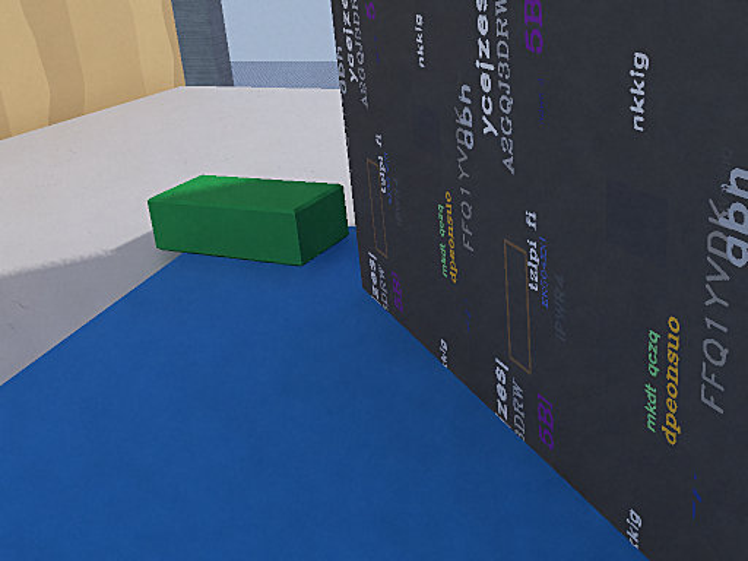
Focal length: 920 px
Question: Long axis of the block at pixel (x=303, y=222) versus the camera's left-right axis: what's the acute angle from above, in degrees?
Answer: 29

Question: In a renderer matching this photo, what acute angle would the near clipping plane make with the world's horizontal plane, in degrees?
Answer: 68

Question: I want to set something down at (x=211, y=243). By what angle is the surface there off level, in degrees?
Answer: 90

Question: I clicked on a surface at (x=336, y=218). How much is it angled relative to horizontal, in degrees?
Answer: 90

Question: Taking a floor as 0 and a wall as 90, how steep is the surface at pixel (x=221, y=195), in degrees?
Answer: 0

